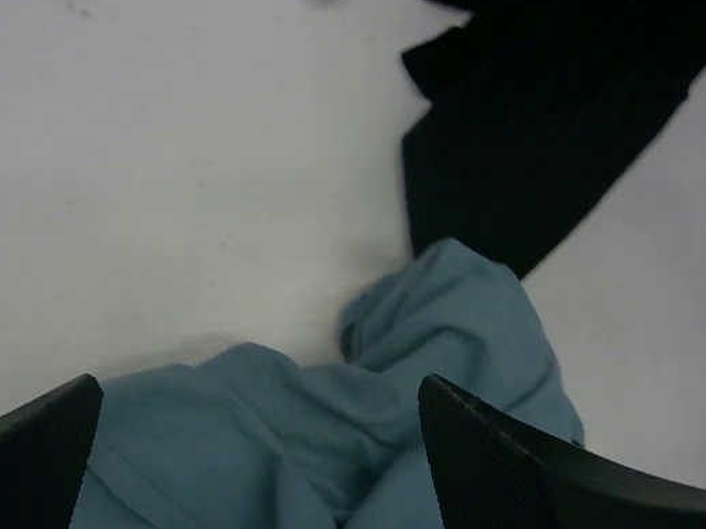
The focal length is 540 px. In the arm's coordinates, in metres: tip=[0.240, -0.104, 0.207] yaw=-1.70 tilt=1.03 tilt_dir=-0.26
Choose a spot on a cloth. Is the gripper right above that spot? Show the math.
Cloth: pixel (554, 88)
Where the gripper would land: (202, 417)
Error right in the image ≈ 0.254 m
Error up in the image ≈ 0.244 m
Image right, in the arm's axes = (cos(yaw), sin(yaw)) = (cos(-1.70), sin(-1.70)) = (-0.129, -0.992)
Image up, in the arm's axes = (-sin(yaw), cos(yaw)) = (0.992, -0.129)
Move = error right · image right + error up · image up = 0.254 · (-0.129, -0.992) + 0.244 · (0.992, -0.129) = (0.209, -0.283) m
Target = tip + move = (0.240, -0.104) + (0.209, -0.283) = (0.449, -0.387) m
Distance to move = √(0.209² + (-0.283)²) = 0.352 m
Lined up (within 0.02 m)? 0.352 ≥ 0.02, so no
